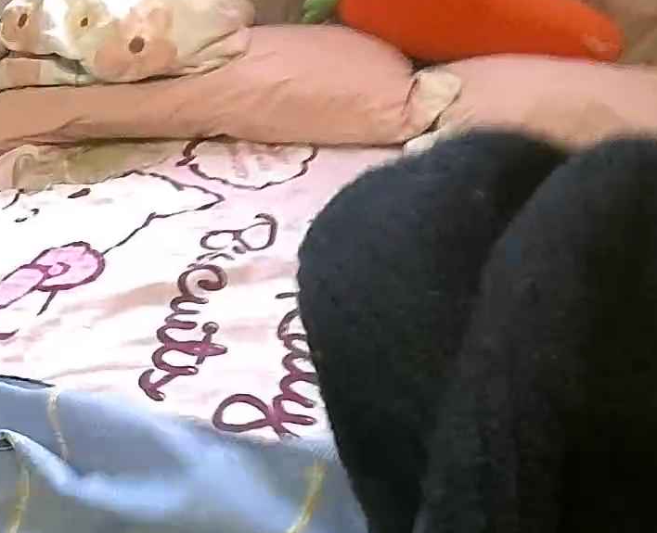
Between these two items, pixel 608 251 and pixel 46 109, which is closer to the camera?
pixel 608 251

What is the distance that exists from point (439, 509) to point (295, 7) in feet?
3.32

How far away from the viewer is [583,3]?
2.941ft

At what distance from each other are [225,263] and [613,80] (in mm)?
605

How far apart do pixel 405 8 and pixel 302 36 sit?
17.2cm

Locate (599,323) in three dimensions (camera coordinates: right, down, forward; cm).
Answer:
(4.8, 0.9, 9.3)

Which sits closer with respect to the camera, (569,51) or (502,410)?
(502,410)

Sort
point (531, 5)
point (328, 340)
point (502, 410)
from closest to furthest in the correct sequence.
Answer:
point (502, 410) → point (328, 340) → point (531, 5)

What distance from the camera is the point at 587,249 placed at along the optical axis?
3.64 inches

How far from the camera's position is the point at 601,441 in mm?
95

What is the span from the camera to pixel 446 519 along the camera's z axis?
0.08 meters

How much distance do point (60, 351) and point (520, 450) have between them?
14.13 inches

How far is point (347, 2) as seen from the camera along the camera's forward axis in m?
0.87

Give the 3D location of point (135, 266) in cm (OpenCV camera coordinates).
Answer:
(-16.1, -0.5, 46.0)

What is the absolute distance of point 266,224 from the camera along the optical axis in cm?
51.8

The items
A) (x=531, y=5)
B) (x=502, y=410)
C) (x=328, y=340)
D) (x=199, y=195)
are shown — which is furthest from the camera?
(x=531, y=5)

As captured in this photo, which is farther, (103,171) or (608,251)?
(103,171)

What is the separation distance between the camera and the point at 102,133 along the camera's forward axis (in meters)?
0.71

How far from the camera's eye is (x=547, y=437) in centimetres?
8.4

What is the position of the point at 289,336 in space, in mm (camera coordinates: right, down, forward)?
(-26, 44, 372)

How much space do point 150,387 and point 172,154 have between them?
1.350ft

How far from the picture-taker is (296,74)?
0.72 meters

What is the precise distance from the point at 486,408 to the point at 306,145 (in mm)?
648
